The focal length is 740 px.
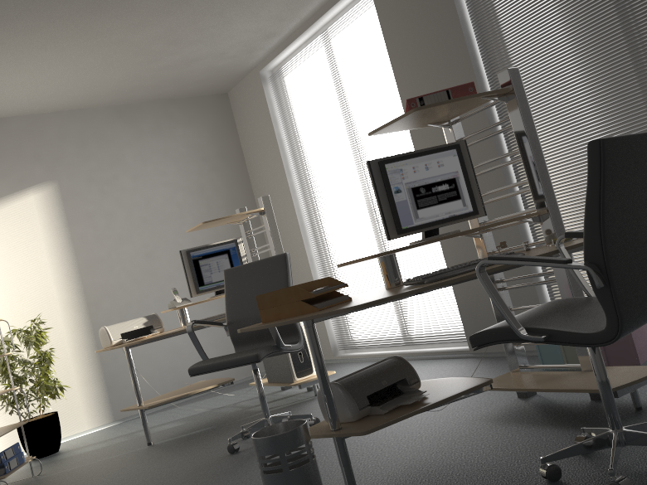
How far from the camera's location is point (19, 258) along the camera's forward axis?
6.61 m

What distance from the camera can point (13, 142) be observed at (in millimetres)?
6743

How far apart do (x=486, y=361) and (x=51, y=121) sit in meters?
4.59

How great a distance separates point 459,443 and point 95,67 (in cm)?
443

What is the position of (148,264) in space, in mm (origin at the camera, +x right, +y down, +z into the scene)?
(-1703, 217, 7176)

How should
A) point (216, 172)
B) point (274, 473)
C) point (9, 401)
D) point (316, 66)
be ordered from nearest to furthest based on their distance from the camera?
1. point (274, 473)
2. point (9, 401)
3. point (316, 66)
4. point (216, 172)

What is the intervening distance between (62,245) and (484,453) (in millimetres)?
4957

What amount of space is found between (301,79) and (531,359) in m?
3.37

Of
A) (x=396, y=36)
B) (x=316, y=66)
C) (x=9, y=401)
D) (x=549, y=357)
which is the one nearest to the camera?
(x=549, y=357)

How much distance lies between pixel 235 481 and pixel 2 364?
3.13 metres

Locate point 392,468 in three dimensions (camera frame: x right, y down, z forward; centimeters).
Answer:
(29, 95, 313)

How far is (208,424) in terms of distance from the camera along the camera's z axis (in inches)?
214

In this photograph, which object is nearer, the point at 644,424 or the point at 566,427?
the point at 644,424

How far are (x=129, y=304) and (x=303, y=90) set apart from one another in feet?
8.56

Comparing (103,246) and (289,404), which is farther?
(103,246)

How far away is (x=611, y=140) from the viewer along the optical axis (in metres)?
2.14

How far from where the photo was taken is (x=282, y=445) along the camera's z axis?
259 cm

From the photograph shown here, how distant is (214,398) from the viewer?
22.3 feet

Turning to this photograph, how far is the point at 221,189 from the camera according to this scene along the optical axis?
768cm

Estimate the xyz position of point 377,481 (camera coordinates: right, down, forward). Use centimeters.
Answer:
(22, 97, 302)

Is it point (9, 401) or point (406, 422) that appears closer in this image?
point (406, 422)

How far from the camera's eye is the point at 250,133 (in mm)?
7632

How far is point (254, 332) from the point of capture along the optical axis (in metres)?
4.60
